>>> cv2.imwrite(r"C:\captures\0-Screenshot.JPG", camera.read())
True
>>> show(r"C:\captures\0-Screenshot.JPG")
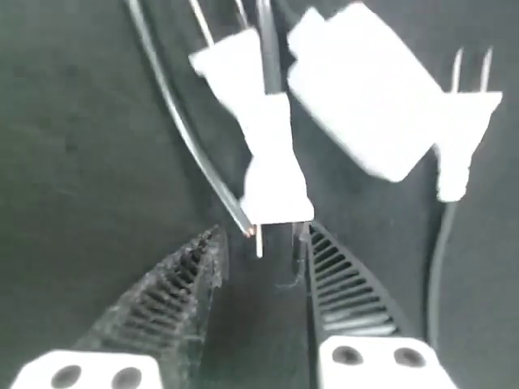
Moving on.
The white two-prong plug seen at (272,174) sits 0.120 m from the camera.
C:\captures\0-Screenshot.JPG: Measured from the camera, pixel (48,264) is 0.116 m away.
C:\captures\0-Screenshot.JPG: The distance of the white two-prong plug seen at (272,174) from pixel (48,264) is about 0.077 m.
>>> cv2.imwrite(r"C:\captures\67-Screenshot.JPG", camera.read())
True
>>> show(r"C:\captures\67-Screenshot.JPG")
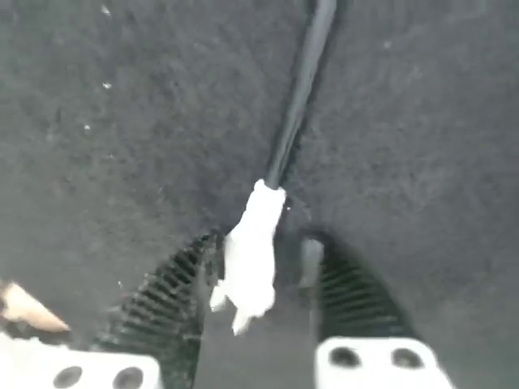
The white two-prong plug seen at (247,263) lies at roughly 0.122 m from the camera.
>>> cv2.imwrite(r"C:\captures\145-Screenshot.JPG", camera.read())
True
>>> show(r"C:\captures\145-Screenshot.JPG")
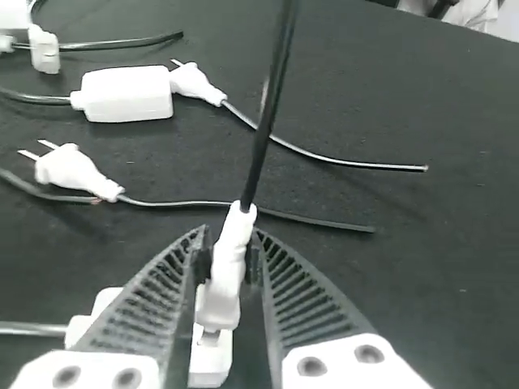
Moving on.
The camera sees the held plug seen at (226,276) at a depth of 0.123 m.
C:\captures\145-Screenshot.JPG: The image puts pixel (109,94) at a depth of 0.199 m.
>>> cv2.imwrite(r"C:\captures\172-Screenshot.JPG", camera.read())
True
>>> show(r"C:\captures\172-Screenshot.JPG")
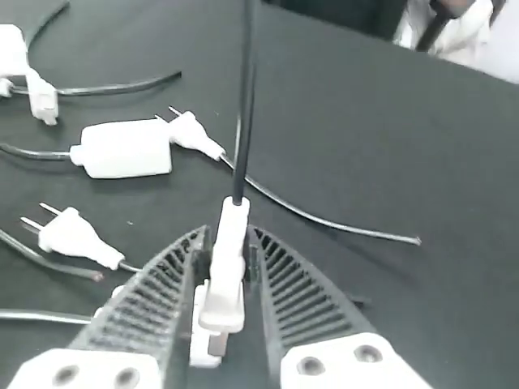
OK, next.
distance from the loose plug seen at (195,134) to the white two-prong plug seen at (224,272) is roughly 0.125 m
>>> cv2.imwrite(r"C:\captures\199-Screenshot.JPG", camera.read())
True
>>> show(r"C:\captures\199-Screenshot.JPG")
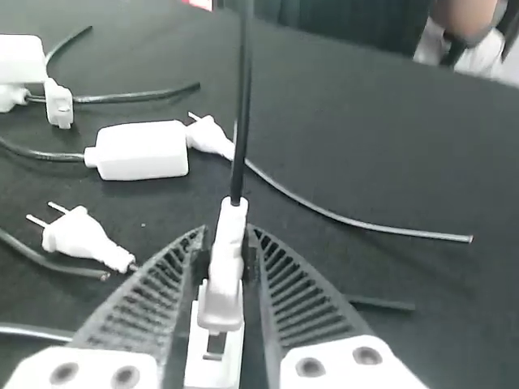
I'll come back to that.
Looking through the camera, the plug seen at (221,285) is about 0.123 m away.
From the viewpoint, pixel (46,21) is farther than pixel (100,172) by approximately 0.138 m.
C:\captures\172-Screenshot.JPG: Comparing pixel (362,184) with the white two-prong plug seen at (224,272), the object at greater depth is pixel (362,184).
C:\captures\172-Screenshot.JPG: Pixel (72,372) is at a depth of 0.074 m.
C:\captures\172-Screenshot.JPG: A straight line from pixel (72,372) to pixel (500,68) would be 1.211 m long.
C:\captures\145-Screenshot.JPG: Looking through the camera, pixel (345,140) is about 0.216 m away.
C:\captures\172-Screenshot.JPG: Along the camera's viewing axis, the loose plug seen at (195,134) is 0.226 m out.
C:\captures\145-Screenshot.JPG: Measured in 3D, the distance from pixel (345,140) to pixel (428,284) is 0.092 m.
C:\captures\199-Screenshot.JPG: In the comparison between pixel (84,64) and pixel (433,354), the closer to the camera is pixel (433,354).
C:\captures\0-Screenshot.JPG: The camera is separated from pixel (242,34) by 0.112 m.
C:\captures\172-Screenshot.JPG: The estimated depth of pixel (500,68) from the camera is 1.004 m.
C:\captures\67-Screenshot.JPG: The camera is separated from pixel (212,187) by 0.115 m.
